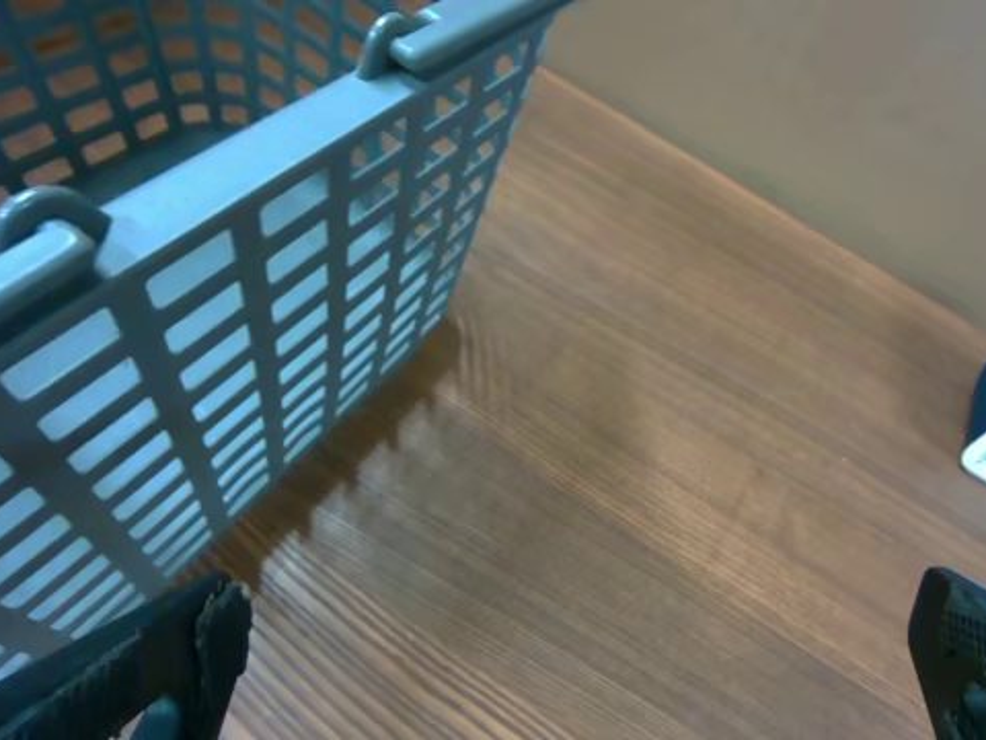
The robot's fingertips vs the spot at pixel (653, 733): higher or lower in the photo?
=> higher
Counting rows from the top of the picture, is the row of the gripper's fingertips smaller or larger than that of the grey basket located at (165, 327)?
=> larger
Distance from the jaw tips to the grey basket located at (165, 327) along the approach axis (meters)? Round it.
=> 0.10
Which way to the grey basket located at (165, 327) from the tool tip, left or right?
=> left
